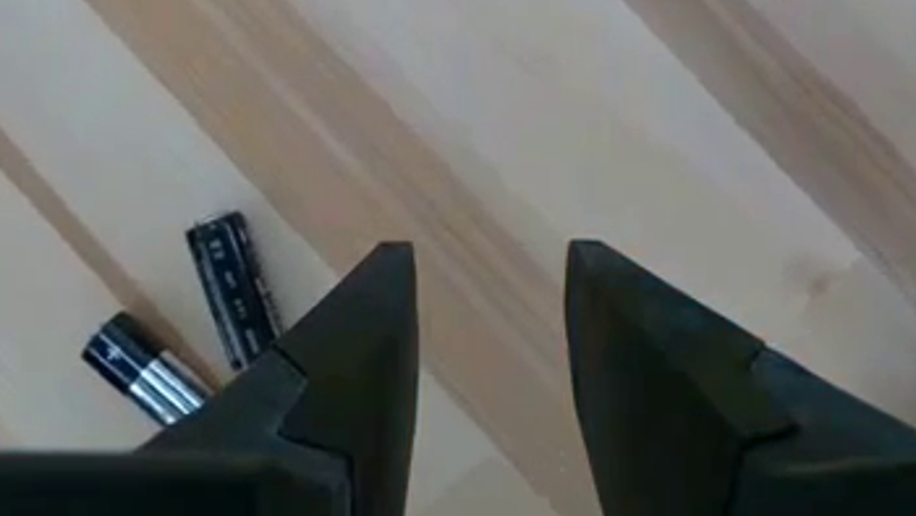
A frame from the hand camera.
### How much reach is still needed along the approach axis to get level with the dark battery near 221,239?
Options: 79 millimeters | 136 millimeters
79 millimeters

### What lateral offset do the fingertips have to make up to be aligned with the dark battery near 221,239?
Options: 52 millimeters to the right | 52 millimeters to the left
52 millimeters to the left

